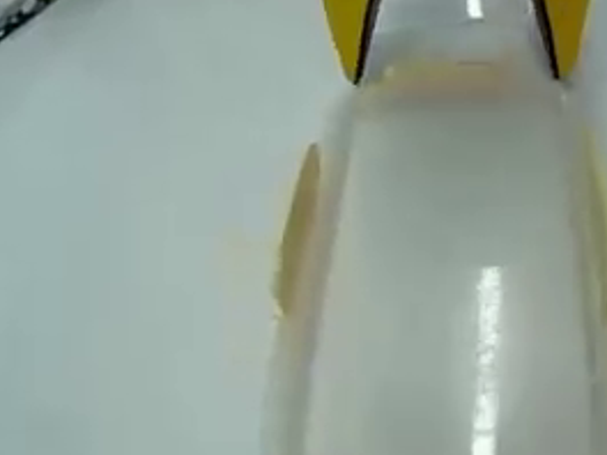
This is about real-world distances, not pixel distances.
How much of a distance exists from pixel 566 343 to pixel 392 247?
6.9cm

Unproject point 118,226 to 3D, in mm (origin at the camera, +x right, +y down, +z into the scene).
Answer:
(-98, -4, 243)

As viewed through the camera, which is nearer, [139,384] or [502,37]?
[139,384]

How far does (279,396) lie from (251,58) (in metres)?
0.213

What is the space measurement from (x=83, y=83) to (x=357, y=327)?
368 millimetres

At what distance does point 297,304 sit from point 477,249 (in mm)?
65

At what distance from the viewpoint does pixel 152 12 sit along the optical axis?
442 millimetres

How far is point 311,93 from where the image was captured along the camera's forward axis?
9.63 inches

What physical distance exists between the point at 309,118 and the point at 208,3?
0.234m

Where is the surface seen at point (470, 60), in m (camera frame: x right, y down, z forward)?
(0.075, -0.084, 0.220)

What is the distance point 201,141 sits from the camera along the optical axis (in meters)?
0.255

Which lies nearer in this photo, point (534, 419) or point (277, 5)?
point (534, 419)

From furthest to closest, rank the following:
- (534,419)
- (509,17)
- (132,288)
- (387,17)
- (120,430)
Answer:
(387,17)
(509,17)
(132,288)
(120,430)
(534,419)

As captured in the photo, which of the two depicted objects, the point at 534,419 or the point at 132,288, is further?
the point at 132,288

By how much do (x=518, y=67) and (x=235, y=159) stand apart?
14.0 cm

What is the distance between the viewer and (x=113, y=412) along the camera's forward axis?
0.584ft

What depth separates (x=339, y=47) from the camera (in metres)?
0.197

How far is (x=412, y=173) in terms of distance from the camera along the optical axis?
0.610 ft

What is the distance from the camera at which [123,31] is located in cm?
44.4

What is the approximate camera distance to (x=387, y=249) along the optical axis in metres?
0.169

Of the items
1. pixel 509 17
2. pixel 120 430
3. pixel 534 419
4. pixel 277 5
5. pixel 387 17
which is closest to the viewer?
pixel 534 419

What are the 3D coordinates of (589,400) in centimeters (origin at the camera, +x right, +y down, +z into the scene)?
(7.9, 4.8, 11.3)

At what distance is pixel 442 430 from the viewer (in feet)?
0.413
